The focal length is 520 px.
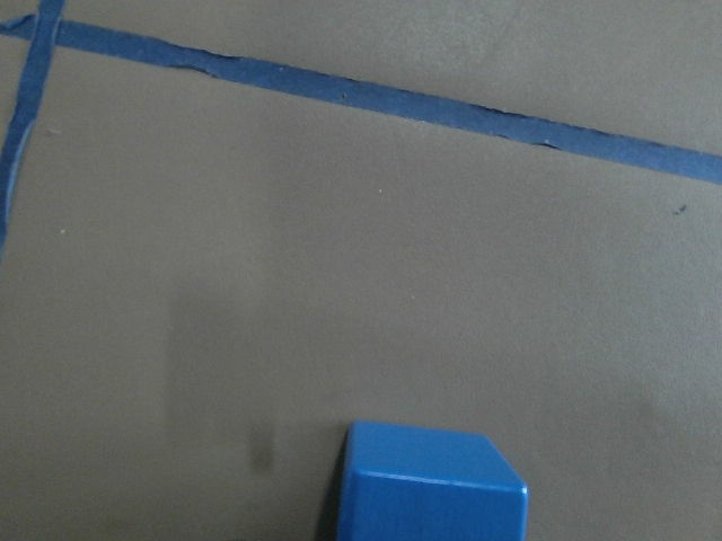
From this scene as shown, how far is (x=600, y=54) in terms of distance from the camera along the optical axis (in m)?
0.19

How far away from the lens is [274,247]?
0.19m

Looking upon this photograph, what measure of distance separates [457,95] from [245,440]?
0.15 meters

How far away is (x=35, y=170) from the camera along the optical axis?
18.9 cm

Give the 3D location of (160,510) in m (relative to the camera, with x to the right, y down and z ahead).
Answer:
(-0.072, 0.086, 0.186)

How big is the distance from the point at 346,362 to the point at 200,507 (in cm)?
7.3

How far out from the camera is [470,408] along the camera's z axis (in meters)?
0.19

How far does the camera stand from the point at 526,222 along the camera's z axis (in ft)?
0.62

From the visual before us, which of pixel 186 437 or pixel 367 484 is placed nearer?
pixel 367 484

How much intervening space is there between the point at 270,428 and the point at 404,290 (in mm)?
69

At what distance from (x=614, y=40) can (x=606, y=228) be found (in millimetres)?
70

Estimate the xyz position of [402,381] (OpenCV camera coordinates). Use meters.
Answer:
(0.014, 0.041, 0.188)

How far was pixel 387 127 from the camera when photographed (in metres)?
0.19

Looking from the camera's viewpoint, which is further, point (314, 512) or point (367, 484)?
point (314, 512)

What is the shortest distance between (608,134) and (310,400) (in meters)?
0.15

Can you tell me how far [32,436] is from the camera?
186 millimetres

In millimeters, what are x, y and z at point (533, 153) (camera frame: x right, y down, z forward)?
(63, -42, 191)

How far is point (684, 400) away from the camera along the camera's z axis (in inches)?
7.45

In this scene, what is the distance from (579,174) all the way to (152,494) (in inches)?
7.58

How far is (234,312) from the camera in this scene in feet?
0.62

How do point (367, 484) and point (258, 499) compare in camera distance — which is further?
point (258, 499)
